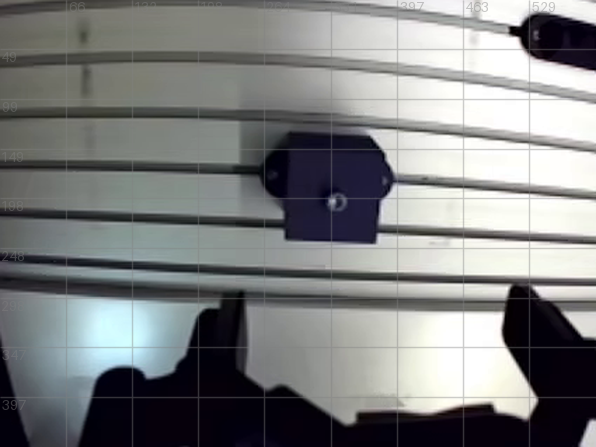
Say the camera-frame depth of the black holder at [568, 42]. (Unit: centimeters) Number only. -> 42.2
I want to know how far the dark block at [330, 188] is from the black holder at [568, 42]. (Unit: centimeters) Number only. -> 25.9
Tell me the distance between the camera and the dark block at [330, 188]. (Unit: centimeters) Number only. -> 41.7
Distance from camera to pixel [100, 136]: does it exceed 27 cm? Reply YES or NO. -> YES
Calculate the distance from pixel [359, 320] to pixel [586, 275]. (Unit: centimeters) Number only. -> 26.3
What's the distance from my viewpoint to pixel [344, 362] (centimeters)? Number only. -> 55.3
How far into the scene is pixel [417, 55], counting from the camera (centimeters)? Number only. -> 44.9
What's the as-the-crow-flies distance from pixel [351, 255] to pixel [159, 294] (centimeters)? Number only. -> 19.2
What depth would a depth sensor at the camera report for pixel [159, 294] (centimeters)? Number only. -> 51.6
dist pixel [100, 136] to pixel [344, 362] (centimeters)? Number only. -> 33.3
